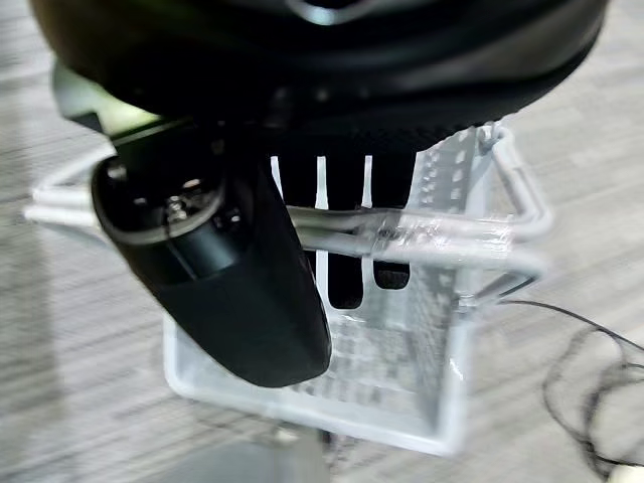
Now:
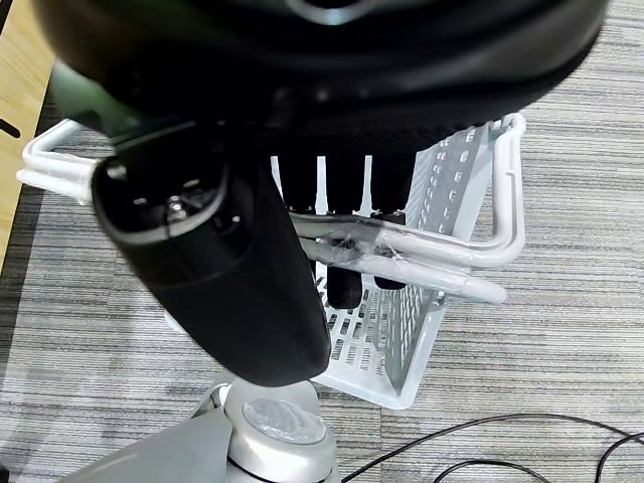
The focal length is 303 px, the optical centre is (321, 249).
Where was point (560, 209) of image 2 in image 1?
hidden
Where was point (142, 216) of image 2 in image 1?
on the gripper
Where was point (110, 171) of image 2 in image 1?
on the gripper
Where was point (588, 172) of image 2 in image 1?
hidden
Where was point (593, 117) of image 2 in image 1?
hidden
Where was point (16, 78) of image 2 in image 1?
out of view
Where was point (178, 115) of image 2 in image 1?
on the gripper
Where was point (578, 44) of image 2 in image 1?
on the gripper
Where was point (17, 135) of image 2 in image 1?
out of view
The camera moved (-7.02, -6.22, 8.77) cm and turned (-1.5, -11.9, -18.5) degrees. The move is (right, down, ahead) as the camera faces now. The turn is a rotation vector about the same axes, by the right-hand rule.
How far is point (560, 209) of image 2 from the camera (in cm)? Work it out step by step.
In image 1: hidden, so can't triangulate
Estimated depth: about 58.8 cm
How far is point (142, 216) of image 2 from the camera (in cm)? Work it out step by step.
In image 1: it moves with the camera, so can't triangulate
Estimated depth: about 5.1 cm
